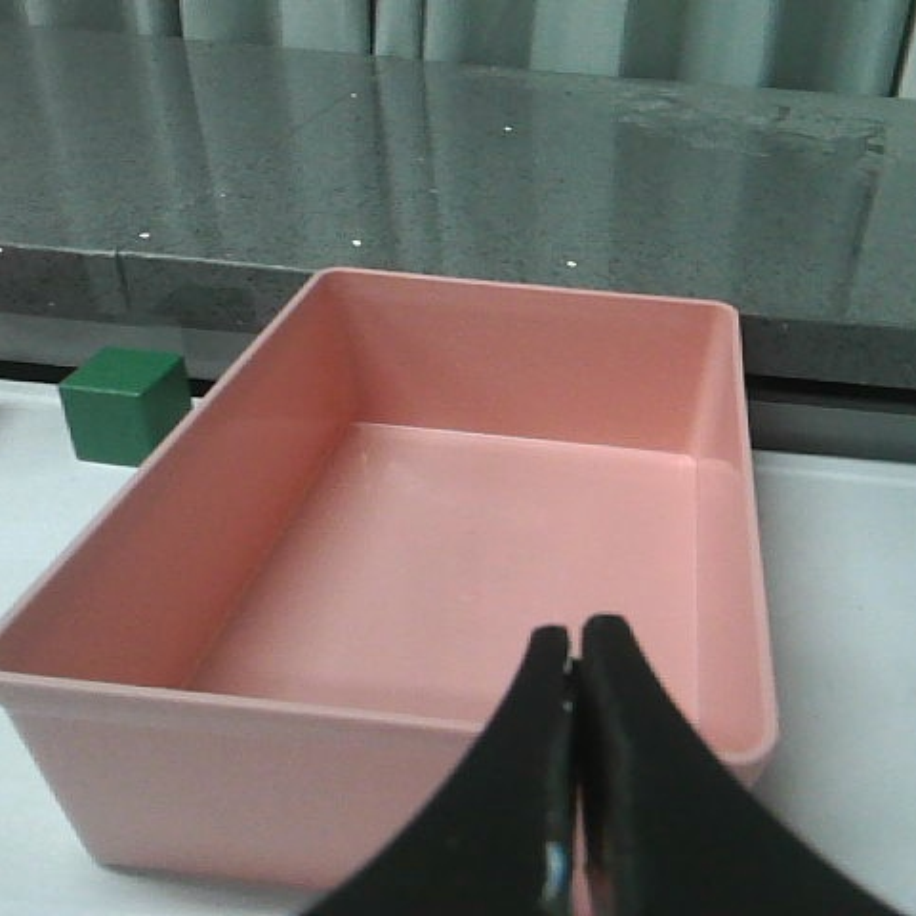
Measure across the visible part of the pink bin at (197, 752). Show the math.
Real size ~ 25.0 cm
Edges: (10, 611), (758, 536)
Apparent size = sqrt((758 - 10)**2 + (611 - 536)**2) = 752 px
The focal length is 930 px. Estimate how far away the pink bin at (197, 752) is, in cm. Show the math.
Depth = focal length * real size / apparent size = 930 * 25.0 / 752 = 30.9 cm
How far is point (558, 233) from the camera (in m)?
0.62
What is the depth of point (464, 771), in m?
0.08
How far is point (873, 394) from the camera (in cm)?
55.6
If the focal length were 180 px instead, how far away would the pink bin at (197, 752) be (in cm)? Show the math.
Depth = focal length * real size / apparent size = 180 * 25.0 / 752 = 6.0 cm
